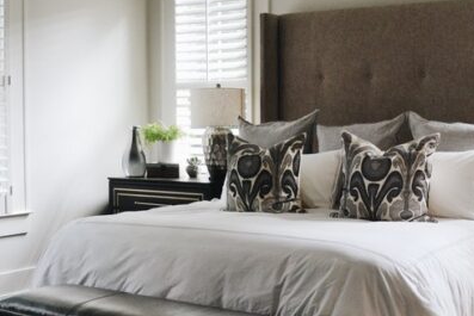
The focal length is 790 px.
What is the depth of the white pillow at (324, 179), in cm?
412.9
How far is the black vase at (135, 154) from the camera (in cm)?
541.4
